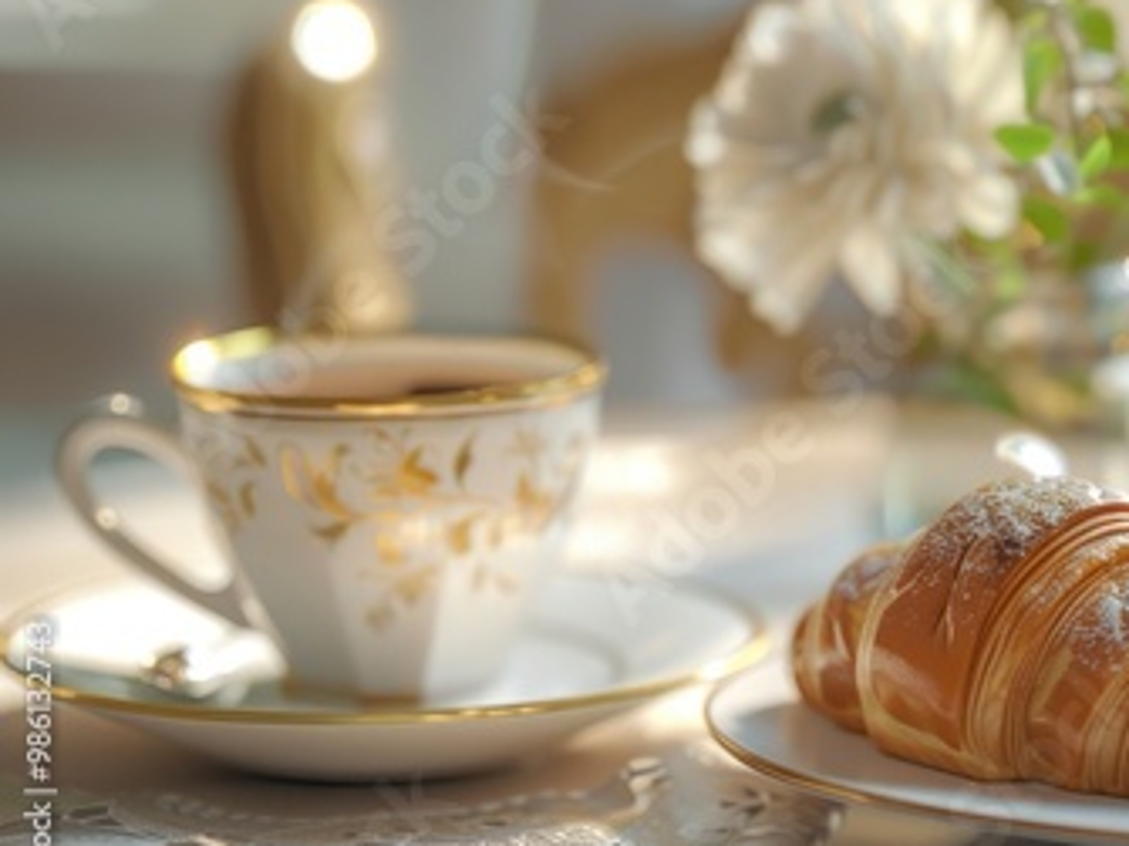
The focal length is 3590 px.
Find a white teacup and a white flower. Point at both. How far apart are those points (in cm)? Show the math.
White teacup: at (369, 493), depth ≈ 76.7 cm
White flower: at (857, 129), depth ≈ 87.1 cm
Offset in the image plane ≈ 13.6 cm
Depth offset = 87.1 − 76.7 = 10.4 cm
Straight-line distance = √(offset in the image plane² + depth offset²) = √(13.6² + 10.4²) = 17.1 cm
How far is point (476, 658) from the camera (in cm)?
79.2
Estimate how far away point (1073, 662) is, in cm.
69.5
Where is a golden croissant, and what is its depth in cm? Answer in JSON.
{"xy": [1056, 655], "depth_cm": 69.7}
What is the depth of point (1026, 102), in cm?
83.8
